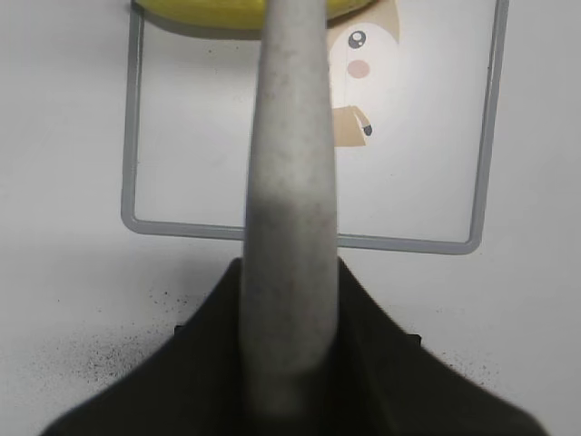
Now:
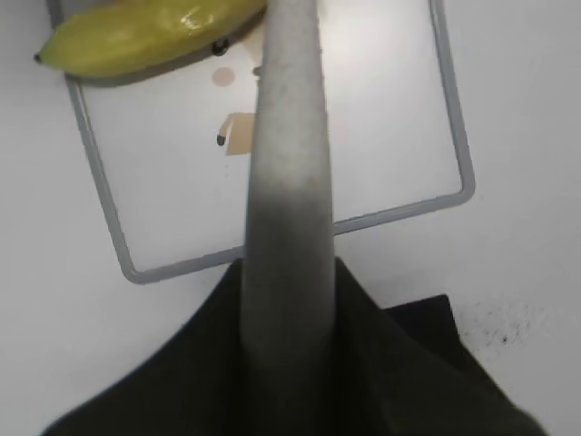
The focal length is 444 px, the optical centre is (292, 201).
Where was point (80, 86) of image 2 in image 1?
[142, 18]
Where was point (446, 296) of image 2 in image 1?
[419, 337]
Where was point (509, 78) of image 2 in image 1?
[539, 157]
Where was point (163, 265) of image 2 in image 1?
[164, 222]
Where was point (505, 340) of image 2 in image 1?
hidden
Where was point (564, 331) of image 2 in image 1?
[511, 398]
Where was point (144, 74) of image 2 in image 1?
[214, 32]
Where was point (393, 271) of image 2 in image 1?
[380, 297]
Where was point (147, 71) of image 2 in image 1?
[217, 29]
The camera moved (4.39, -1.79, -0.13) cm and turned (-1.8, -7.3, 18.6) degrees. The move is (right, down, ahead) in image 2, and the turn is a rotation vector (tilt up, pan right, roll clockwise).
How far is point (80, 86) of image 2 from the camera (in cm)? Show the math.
Match in image 1: (142, 18)
Lens distortion: small
Without the rotation = (142, 18) rotated by (1.8, 7.3, -18.6) degrees = (150, 57)
Shift in x = 150 − 80 = 70 px
Pixels from centre = 150 − 292 = -142 px
Depth = (focal length × move right − pixels from centre × move ahead) ÷ shift = (444 × 4.39 − (-142) × (-0.13)) ÷ 70 = (1949.16 − 18.46) ÷ 70 = 1930.7 ÷ 70 = 27.6 cm
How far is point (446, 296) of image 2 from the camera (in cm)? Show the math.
Match in image 1: (419, 337)
Lens distortion: small
Without the rotation = (419, 337) rotated by (1.8, 7.3, -18.6) degrees = (518, 270)
Shift in x = 518 − 446 = 72 px
Pixels from centre = 518 − 292 = 226 px
Depth = (focal length × move right − pixels from centre × move ahead) ÷ shift = (444 × 4.39 − 226 × (-0.13)) ÷ 72 = (1949.16 − (-29.38)) ÷ 72 = 1978.54 ÷ 72 = 27.5 cm
